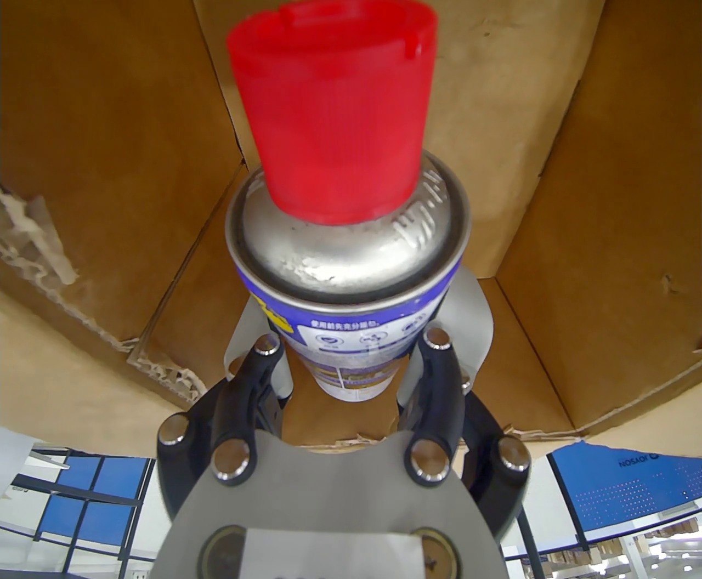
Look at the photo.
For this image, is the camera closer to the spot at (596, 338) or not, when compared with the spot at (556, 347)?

yes

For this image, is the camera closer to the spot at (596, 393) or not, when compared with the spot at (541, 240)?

yes

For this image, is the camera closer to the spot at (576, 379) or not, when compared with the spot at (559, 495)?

yes

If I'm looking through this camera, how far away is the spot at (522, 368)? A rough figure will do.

21 centimetres

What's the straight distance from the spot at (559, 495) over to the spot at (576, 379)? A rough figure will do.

307 centimetres

